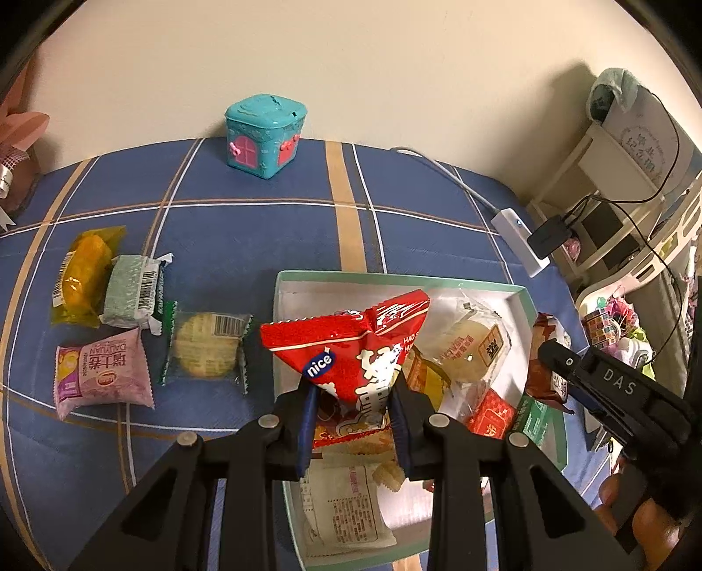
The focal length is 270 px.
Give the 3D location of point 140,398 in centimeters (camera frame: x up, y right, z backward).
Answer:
(-6.8, -14.6, -13.7)

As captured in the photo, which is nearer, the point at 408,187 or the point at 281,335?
the point at 281,335

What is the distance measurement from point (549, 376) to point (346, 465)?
153 millimetres

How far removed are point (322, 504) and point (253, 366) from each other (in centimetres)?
11.4

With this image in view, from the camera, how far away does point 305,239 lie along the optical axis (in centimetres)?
26.2

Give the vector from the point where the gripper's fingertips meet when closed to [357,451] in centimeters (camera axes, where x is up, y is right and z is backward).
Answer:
(-6.4, 0.6, -2.8)

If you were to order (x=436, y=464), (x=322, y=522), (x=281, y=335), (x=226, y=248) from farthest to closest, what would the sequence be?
(x=226, y=248) → (x=322, y=522) → (x=281, y=335) → (x=436, y=464)

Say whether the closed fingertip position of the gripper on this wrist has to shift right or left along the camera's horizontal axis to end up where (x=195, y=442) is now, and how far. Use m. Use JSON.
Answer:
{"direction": "left", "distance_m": 0.045}

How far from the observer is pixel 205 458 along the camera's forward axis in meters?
0.06

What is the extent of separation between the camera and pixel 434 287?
254mm

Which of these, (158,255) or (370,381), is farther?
(158,255)

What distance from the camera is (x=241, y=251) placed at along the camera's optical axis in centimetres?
23.7

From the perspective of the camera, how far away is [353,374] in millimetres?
92

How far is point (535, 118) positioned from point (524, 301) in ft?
1.26

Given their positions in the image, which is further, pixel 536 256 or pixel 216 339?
pixel 536 256

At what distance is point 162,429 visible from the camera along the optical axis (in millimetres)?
150

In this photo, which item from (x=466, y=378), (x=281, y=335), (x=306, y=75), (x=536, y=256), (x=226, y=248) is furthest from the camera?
(x=536, y=256)

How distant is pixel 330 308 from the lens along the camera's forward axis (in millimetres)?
233

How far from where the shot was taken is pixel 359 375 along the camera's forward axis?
0.09m

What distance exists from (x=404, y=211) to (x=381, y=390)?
27.8 centimetres

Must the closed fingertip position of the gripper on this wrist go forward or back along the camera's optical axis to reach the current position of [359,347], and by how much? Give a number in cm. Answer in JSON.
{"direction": "back", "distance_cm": 4.0}

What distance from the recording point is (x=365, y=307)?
24.3 centimetres

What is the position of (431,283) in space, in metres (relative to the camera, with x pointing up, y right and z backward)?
(0.017, 0.079, -0.251)

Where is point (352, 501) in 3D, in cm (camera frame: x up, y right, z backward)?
(-13.3, 0.2, -14.2)

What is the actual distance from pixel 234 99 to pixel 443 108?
321 mm

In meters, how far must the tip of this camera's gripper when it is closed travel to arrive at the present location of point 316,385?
0.04

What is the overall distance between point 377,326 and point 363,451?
4.28 inches
